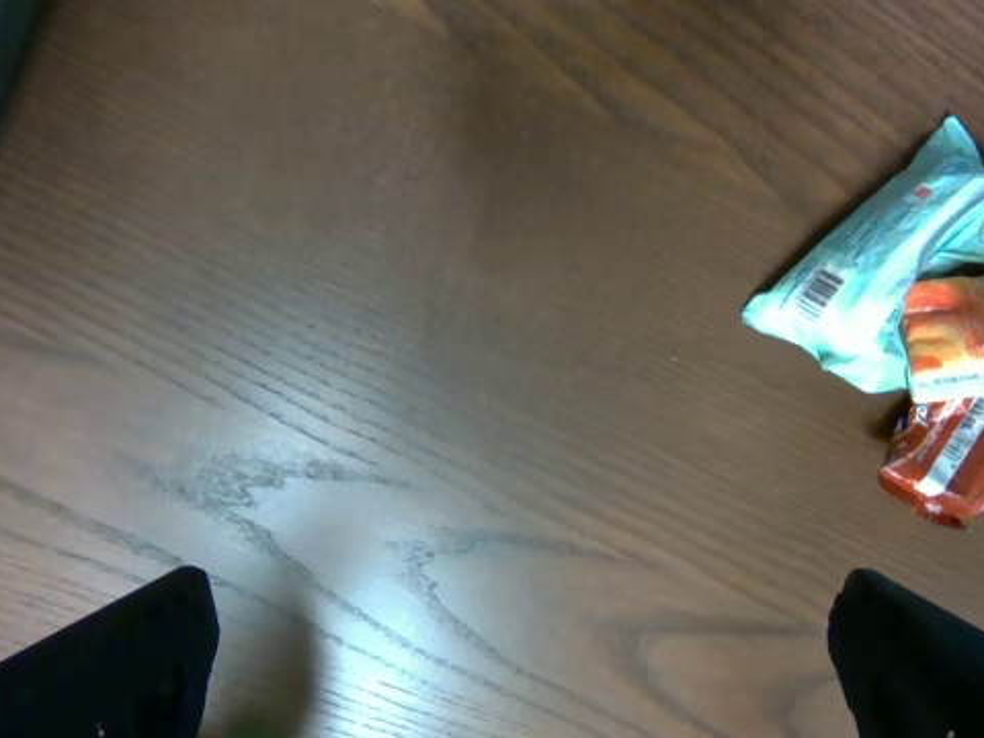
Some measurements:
In this image, how far are the gripper's fingertips from the green packet located at (948,218) (centimeters)? Leave out the unit. 26.1
